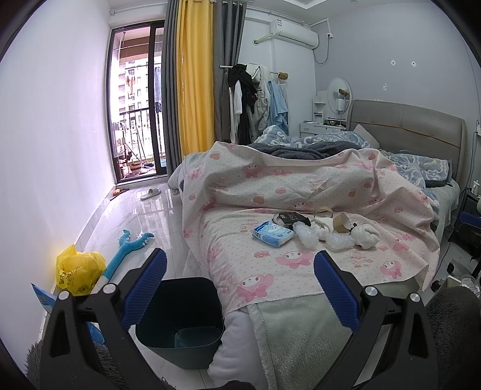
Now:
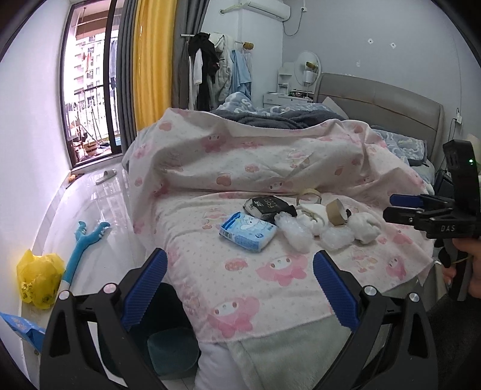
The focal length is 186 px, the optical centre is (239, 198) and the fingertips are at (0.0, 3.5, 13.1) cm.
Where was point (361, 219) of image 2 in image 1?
[361, 228]
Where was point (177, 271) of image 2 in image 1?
[218, 262]
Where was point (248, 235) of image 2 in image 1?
[272, 235]
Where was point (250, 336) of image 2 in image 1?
[265, 300]
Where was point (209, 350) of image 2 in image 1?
[233, 317]
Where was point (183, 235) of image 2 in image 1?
[225, 236]
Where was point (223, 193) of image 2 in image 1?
[257, 209]
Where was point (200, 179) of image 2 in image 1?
[240, 198]
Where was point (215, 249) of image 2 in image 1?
[248, 245]
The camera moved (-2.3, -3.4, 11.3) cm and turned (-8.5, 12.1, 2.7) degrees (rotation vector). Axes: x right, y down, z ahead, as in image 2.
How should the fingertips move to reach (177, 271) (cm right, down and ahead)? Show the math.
Match in image 1: (218, 262)
Lens distortion: too large to triangulate
Depth ≈ 27.1 cm
Right of the camera ≈ -9.9 cm
Down from the camera ≈ 11.8 cm
Offset = (right, down, depth) - fingertips = (-9.9, 11.8, 27.1) - (0.0, 3.5, 13.1) = (-9.9, 8.3, 14.0) cm
Between the fingers? no
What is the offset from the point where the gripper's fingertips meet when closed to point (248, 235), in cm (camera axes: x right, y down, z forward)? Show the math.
Match in image 1: (272, 235)
Lens distortion: small
Corrected for the turn = (272, 235) rotated by (8.5, -12.1, -2.7) degrees = (233, 206)
Shift in y = 206 - 235 = -29 px
Pixels from centre = 206 - 198 = 8 px
Depth = (focal length × move down - pixels from centre × move ahead) / shift = (186 × (-3.4) - 8 × 11.3) / (-29) = (-632.4 - 90.4) / (-29) = -722.8 / (-29) = 24.9 cm
Right of the camera ≈ 1.3 cm
Down from the camera ≈ 5.1 cm
Offset = (right, down, depth) - fingertips = (1.3, 5.1, 24.9) - (0.0, 3.5, 13.1) = (1.3, 1.6, 11.8) cm
Between the fingers? no
